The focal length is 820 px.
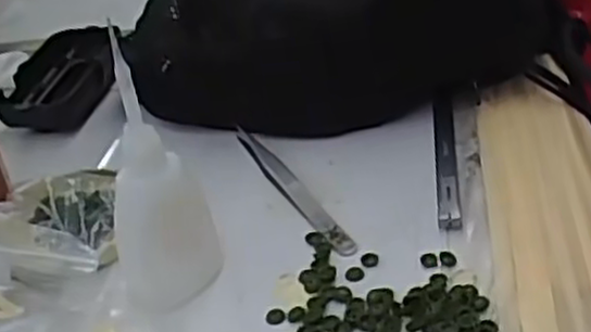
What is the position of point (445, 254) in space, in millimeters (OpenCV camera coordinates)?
(68, 40, 366)

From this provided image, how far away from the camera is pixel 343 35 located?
0.456 m

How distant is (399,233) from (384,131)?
10.0 cm

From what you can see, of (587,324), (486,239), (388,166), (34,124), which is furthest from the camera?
(34,124)

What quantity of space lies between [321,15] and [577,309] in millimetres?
217

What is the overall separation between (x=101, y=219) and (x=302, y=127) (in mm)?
128

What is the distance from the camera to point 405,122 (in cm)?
47.3

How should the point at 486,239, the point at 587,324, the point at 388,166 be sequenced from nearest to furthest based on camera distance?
the point at 587,324
the point at 486,239
the point at 388,166

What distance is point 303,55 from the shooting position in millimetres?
462

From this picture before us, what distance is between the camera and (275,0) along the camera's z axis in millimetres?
454

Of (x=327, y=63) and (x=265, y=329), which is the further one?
(x=327, y=63)

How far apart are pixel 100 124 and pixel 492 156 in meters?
0.249

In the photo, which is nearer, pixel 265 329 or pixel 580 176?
pixel 265 329

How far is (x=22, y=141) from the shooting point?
518 mm

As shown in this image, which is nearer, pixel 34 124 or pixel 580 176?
pixel 580 176

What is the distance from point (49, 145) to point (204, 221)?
19.9cm

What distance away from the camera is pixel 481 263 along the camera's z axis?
35.9 cm

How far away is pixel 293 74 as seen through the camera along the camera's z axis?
0.464 m

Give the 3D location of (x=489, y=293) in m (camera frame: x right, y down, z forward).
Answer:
(0.082, 0.054, 0.342)

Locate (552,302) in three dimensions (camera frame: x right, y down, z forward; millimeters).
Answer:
(105, 56, 329)

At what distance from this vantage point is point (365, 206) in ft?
1.333

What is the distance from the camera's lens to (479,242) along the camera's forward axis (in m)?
0.369

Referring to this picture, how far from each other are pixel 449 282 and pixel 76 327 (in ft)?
0.524
